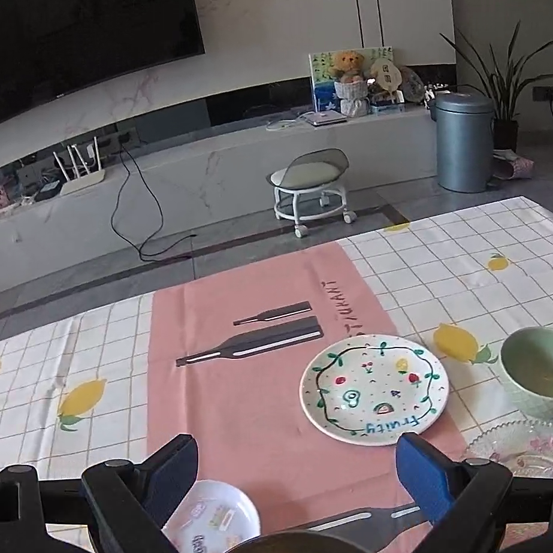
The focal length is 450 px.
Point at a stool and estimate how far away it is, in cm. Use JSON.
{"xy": [312, 174], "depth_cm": 149.9}
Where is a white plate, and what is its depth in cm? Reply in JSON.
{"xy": [369, 390], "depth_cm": 44.4}
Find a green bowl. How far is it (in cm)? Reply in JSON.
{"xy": [545, 369], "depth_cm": 41.0}
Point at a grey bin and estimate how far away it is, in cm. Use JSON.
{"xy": [465, 117], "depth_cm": 154.3}
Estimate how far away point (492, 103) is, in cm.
152.7
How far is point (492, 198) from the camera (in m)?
1.663
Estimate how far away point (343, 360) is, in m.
0.482
